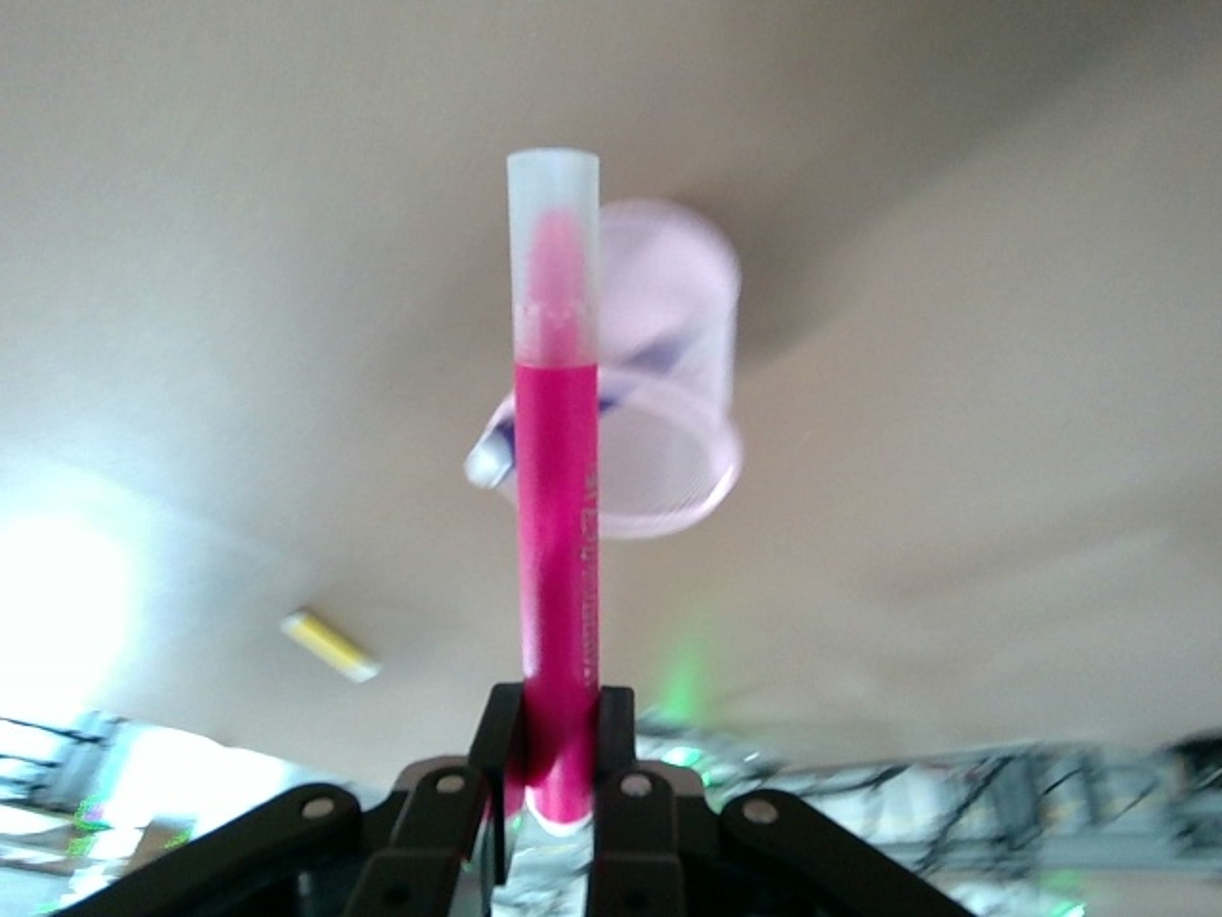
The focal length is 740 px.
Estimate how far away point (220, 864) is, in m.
0.10
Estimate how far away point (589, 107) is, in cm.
25.7
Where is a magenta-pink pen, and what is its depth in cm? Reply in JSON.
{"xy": [554, 182], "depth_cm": 11.4}
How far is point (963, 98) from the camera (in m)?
0.24
